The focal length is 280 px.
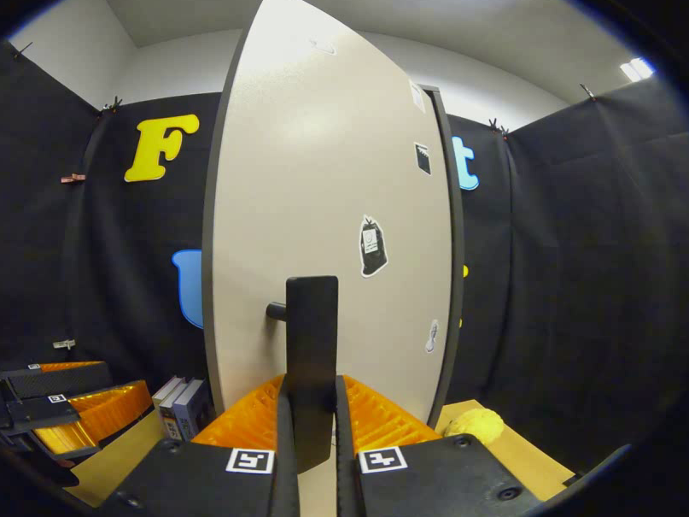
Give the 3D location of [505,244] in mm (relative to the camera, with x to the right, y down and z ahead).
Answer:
(679, -60, 1007)

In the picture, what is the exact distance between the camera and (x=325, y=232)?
7.24 inches

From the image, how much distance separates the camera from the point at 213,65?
2.539 feet

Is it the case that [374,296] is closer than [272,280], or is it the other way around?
[272,280]

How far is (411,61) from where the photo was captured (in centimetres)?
102.0

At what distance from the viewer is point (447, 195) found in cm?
36.8

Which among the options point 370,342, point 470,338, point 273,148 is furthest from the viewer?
point 470,338

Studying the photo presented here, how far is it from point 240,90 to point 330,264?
0.478 ft

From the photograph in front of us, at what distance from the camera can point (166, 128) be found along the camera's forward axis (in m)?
0.72

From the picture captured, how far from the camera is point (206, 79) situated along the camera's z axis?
77.0 centimetres

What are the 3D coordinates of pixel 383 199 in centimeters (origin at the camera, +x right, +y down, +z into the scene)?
(3.6, -6.0, 24.2)

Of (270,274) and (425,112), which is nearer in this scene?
(270,274)

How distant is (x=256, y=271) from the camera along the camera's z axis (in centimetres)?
14.5

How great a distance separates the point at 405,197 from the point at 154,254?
819 mm

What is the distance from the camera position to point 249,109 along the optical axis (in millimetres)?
140

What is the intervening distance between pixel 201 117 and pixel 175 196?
1.137 feet

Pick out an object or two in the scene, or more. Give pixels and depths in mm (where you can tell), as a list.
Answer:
- wooden table [123,461]
- cabinet door [320,195]: 181 mm

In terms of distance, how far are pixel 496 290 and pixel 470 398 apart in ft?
1.81
